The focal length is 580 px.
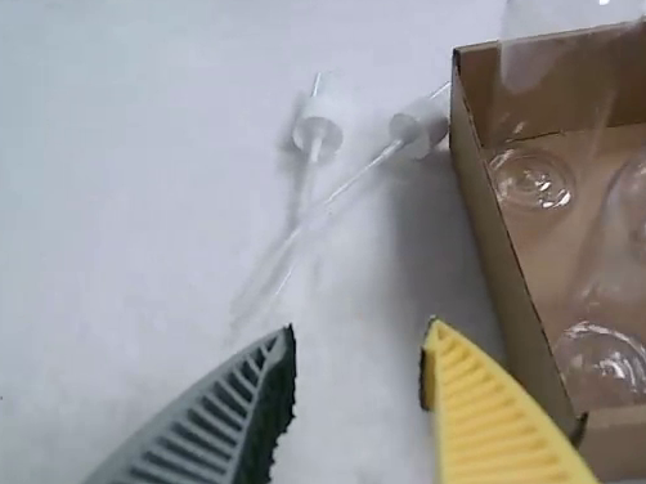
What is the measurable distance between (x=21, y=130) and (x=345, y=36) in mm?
165

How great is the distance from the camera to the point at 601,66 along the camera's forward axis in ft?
0.58

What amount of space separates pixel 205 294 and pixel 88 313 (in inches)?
1.74

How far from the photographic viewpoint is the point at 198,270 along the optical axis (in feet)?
0.75

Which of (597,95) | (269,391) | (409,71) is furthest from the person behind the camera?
(409,71)

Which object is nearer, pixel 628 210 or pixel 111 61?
pixel 628 210

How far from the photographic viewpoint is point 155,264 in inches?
9.11

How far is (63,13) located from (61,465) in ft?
0.82

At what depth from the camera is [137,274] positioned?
0.752 feet

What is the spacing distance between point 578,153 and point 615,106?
47 mm

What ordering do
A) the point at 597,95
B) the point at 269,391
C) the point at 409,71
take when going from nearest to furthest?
the point at 269,391 → the point at 597,95 → the point at 409,71

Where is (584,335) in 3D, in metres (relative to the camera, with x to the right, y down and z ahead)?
(0.089, 0.032, 0.202)

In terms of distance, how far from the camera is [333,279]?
22.2 cm

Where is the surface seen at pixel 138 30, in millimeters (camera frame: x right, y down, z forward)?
(-100, -114, 313)

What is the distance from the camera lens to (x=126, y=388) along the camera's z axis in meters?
0.20

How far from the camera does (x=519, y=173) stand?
23.5cm

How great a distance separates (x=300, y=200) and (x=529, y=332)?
0.11m

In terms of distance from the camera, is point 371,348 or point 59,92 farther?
point 59,92

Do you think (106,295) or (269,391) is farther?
(106,295)

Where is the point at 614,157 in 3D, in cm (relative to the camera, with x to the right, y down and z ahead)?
(12.1, -3.5, 24.4)

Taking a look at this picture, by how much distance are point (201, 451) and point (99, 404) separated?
0.399 ft

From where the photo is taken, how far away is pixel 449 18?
0.30m

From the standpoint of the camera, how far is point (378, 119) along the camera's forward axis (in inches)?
10.47
